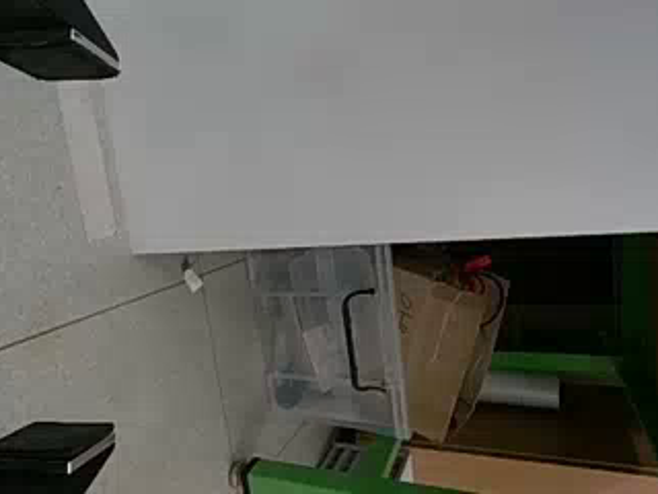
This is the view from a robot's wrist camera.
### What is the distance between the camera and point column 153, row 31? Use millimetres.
Maybe 556 mm.

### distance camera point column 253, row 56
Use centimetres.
Close to 50.6 cm.

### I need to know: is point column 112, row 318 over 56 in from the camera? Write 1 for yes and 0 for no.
0

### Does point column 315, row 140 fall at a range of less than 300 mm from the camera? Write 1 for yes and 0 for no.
0

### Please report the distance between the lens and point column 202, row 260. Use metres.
I'd estimate 0.798 m.

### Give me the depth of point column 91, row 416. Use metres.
Maybe 0.590 m.

